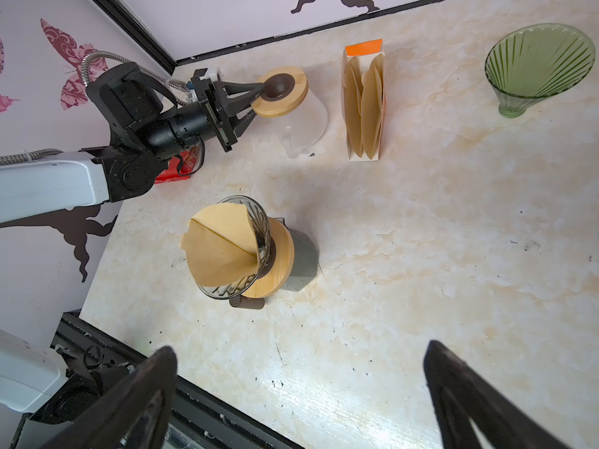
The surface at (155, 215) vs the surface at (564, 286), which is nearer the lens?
the surface at (564, 286)

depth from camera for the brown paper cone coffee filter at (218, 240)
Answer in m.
0.307 m

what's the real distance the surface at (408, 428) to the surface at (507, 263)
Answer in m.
0.220 m

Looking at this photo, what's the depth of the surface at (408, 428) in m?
0.308 m

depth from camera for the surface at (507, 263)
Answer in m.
0.308 m

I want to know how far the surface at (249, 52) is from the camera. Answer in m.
0.629 m

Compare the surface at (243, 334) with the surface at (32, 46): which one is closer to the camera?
the surface at (243, 334)

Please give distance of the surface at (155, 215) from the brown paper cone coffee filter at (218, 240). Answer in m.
0.389 m

